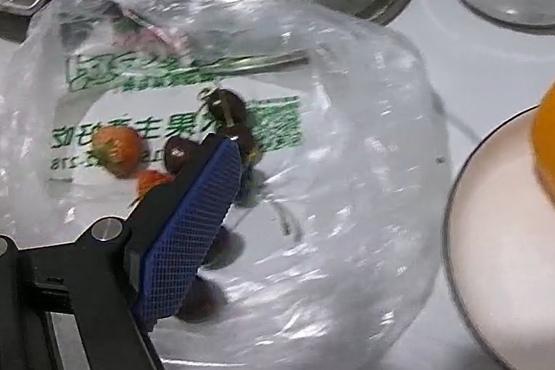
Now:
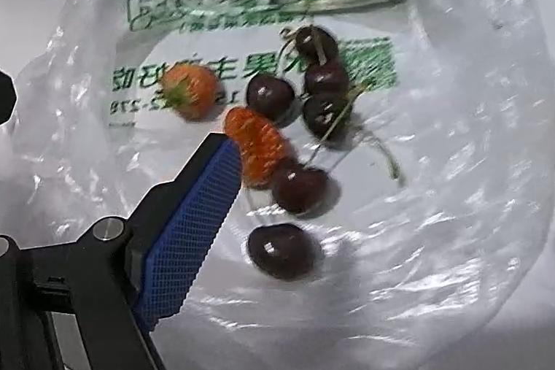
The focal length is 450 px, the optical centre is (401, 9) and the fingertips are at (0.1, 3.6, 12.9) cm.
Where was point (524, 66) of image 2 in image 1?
[405, 130]
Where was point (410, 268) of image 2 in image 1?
[290, 318]
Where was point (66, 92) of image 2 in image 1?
[9, 152]
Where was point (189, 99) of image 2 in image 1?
[114, 160]
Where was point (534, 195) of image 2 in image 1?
[403, 256]
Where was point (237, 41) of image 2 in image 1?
[162, 101]
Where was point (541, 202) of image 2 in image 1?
[409, 263]
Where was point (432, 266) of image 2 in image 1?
[311, 317]
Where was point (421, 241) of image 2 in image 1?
[301, 294]
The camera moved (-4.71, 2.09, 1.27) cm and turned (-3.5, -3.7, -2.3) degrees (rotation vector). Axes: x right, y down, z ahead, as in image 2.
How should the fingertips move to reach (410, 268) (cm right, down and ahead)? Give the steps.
Same point in image 1: (290, 318)
Lens distortion: too large to triangulate
Estimated depth ≈ 17.0 cm
Right of the camera ≈ 0.4 cm
Down from the camera ≈ 11.1 cm
From the fingertips = (right, down, depth) − fingertips = (0.4, 11.1, 17.0) − (0.1, 3.6, 12.9) = (0.3, 7.5, 4.1) cm
Would closing now pinch that exact spot? no
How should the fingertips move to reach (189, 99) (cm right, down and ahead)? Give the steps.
Same point in image 1: (114, 160)
Lens distortion: too large to triangulate
Estimated depth ≈ 22.7 cm
Right of the camera ≈ -11.7 cm
Down from the camera ≈ 5.0 cm
From the fingertips = (right, down, depth) − fingertips = (-11.7, 5.0, 22.7) − (0.1, 3.6, 12.9) = (-11.8, 1.4, 9.8) cm
Would closing now pinch that exact spot? no
